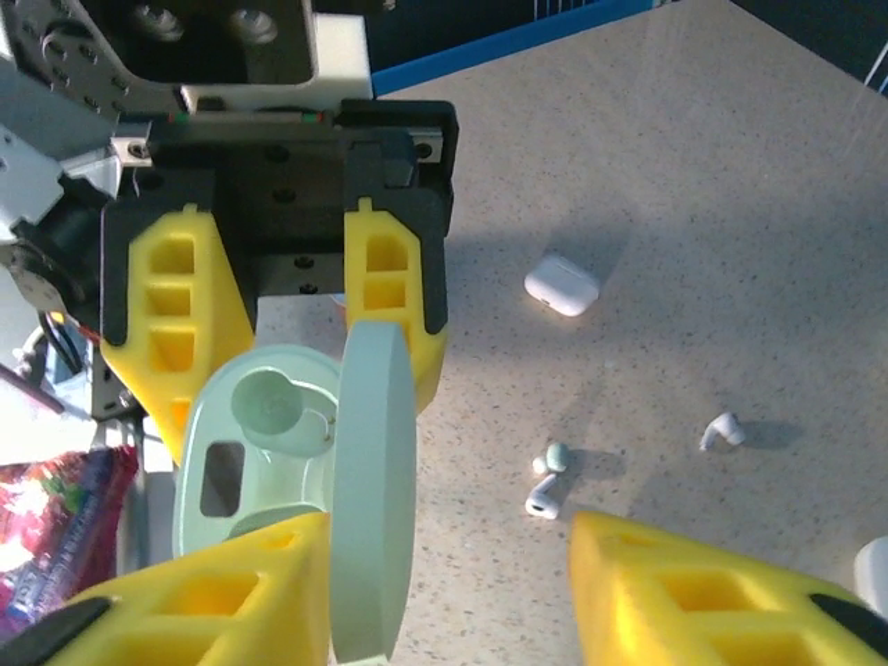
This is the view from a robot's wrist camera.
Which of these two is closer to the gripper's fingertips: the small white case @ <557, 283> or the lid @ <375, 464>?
The lid.
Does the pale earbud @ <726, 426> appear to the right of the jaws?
Yes.
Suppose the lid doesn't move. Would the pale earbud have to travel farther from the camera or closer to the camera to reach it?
Closer.
